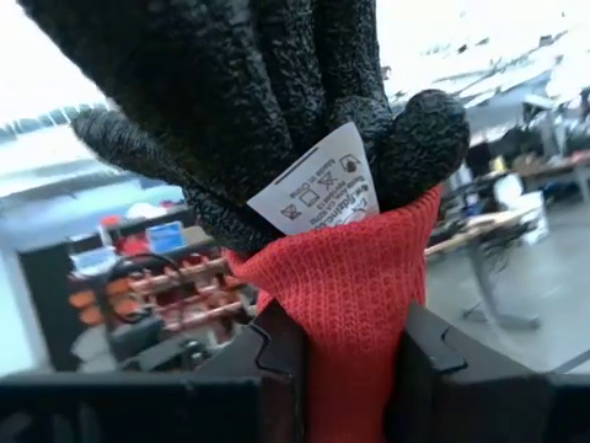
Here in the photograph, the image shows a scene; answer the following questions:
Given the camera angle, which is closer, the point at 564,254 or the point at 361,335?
the point at 361,335

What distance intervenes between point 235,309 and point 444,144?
2249 millimetres

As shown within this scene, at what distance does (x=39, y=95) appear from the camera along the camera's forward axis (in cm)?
386.2

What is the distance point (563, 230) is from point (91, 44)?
5832 mm

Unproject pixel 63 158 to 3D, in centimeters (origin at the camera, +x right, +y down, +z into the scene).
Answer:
(-250.1, -68.2, 424.1)

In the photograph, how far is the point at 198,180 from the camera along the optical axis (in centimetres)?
8.1

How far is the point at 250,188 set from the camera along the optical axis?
0.079m

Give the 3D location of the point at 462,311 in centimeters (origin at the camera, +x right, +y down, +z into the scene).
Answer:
(142.0, 76.5, 333.7)

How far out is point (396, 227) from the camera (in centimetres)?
7.7

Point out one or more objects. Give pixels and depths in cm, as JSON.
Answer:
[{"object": "red-and-black glove", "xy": [328, 295], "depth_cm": 7.5}]

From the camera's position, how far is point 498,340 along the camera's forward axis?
2673 millimetres

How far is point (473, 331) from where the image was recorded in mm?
2915

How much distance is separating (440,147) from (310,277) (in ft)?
0.120

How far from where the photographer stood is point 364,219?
0.078 meters

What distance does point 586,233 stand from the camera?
4415 mm

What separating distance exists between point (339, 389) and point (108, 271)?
2521mm

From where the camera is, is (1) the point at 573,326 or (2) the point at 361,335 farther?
(1) the point at 573,326

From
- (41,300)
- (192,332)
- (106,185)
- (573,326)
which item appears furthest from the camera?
(106,185)
